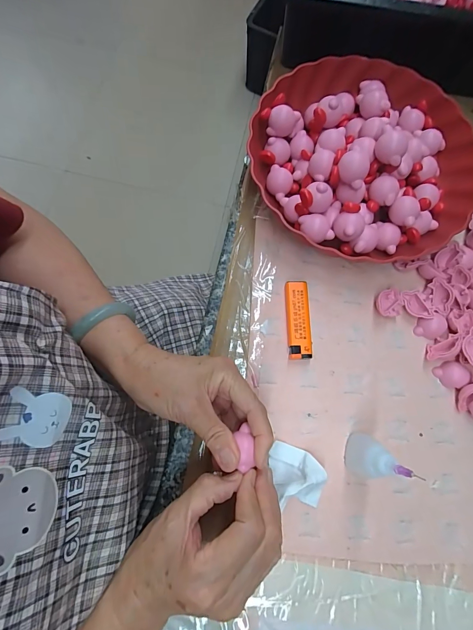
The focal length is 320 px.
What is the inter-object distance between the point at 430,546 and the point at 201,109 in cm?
192.2

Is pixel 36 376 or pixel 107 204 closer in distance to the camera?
pixel 36 376

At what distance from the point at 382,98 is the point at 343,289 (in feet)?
0.701

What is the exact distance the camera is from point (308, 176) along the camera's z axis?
0.348 metres

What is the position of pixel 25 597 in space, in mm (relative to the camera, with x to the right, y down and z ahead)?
(-116, 156, 178)

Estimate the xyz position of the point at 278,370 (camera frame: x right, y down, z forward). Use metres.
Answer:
(0.042, 0.056, 0.321)

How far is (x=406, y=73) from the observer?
1.201 ft

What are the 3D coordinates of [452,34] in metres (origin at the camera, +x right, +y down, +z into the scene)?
(0.248, -0.321, 0.361)

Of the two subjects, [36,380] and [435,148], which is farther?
[435,148]

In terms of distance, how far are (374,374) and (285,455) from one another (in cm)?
12.2

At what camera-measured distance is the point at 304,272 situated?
13.73 inches

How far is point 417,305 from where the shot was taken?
0.335 meters

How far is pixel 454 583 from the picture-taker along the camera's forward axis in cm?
27.9

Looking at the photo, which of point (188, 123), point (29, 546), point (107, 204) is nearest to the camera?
point (29, 546)

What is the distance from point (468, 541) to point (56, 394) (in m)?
0.375

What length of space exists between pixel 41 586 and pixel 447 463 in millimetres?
341

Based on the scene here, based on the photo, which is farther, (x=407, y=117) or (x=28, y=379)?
(x=407, y=117)

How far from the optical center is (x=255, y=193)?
0.372m

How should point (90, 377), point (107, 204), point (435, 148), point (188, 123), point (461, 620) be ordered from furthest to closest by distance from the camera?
point (188, 123) > point (107, 204) > point (435, 148) > point (461, 620) > point (90, 377)

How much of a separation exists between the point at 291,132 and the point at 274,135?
23mm

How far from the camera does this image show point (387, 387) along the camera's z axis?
31.9cm

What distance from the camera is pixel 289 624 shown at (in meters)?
0.266

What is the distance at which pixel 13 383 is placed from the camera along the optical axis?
0.608 ft
